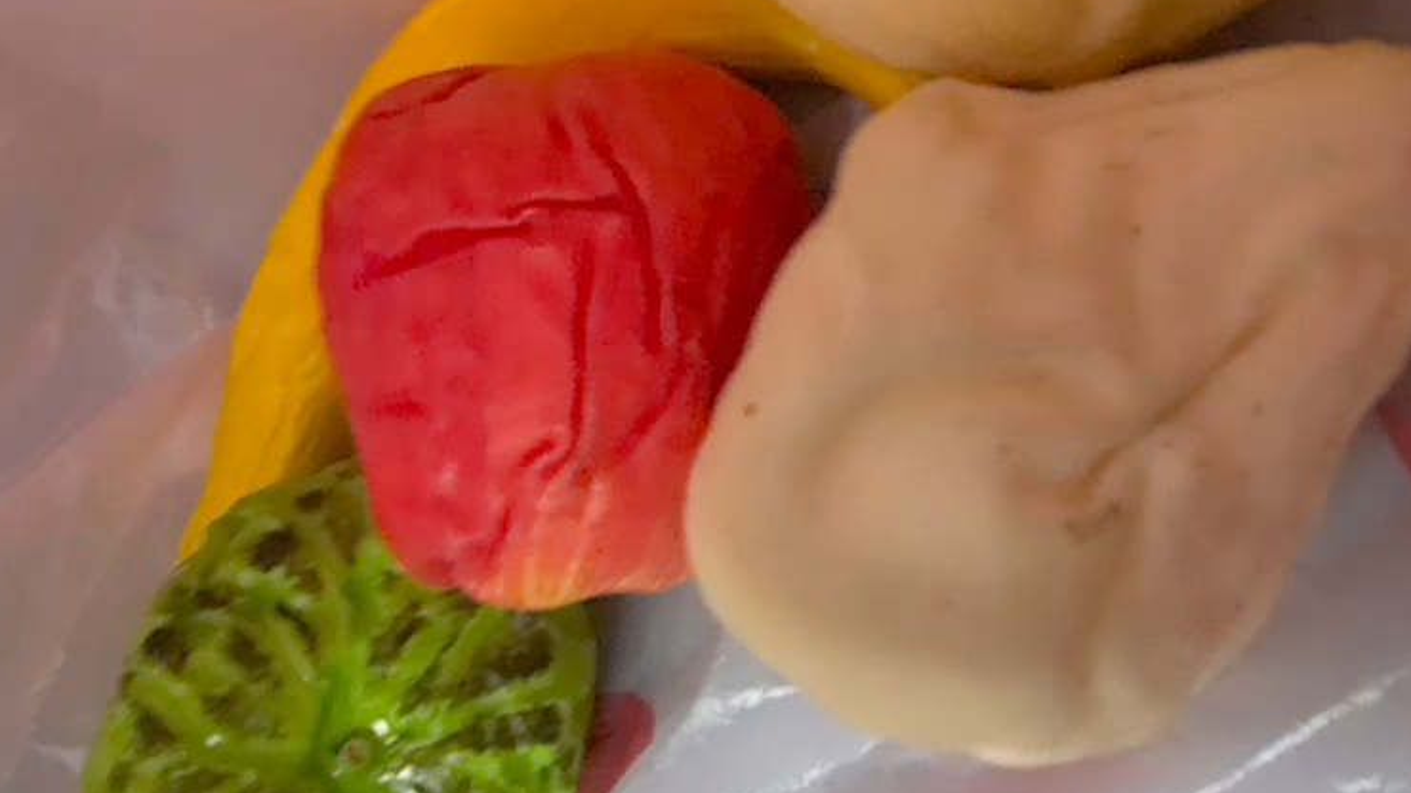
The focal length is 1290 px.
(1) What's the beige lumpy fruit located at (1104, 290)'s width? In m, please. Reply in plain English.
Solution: From the image, the width of the beige lumpy fruit located at (1104, 290) is estimated at 0.057 m.
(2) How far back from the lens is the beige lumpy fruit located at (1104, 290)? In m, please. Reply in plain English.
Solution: Seen from the camera, the beige lumpy fruit located at (1104, 290) lies at a depth of 0.125 m.
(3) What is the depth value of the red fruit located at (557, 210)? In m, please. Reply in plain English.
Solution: The depth of the red fruit located at (557, 210) is 0.154 m.
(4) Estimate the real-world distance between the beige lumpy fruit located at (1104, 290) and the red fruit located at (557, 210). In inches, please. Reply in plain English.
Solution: Measured in 3D, the distance from the beige lumpy fruit located at (1104, 290) to the red fruit located at (557, 210) is 2.6 in.
